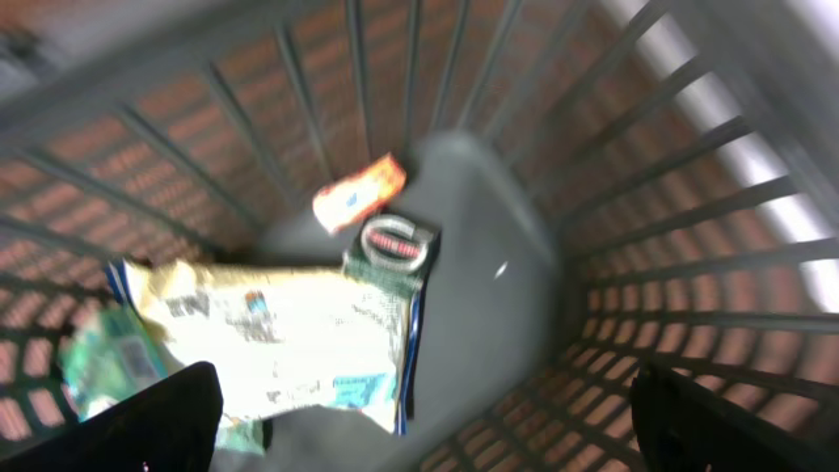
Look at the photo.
How far is the green packet at (112, 365) from the end effector fingertips? I need it in meters. Leave out the unit.
0.243
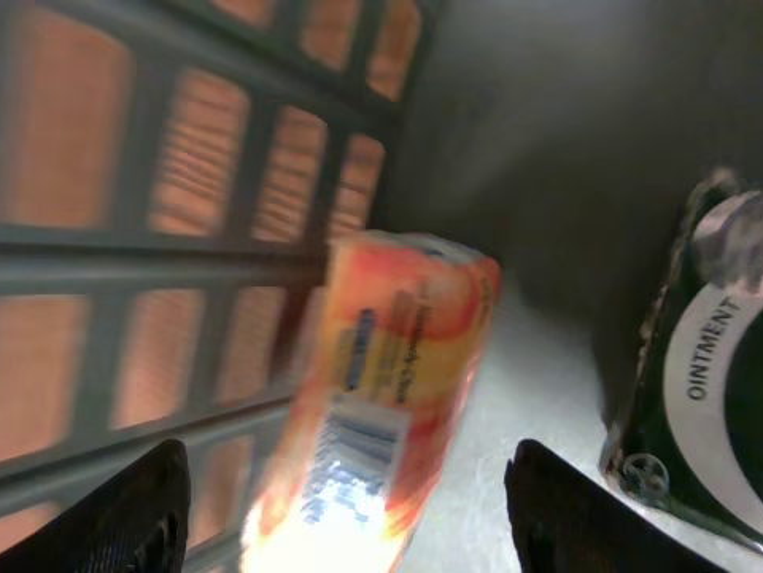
How far is the green packet at (727, 452) from the end effector fingertips? I need it in meters. Leave out the unit.
0.070
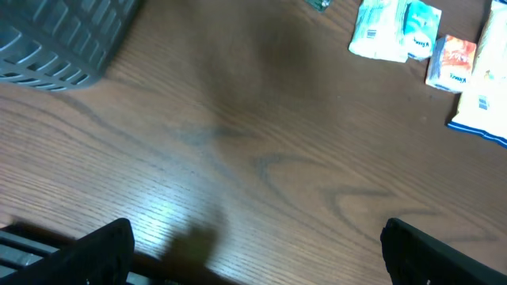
How far is the green packet at (423, 15) from the end effector fingertips? I need it in meters. Leave out the unit.
0.422
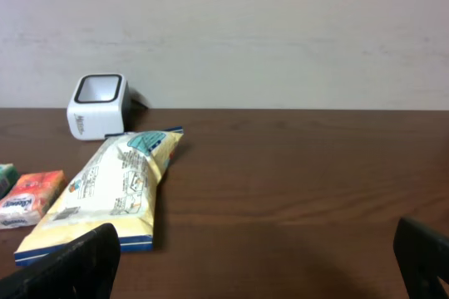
How far is the green packet at (3, 175) from the end effector fingertips? I need it in meters. Leave out the unit.
0.406
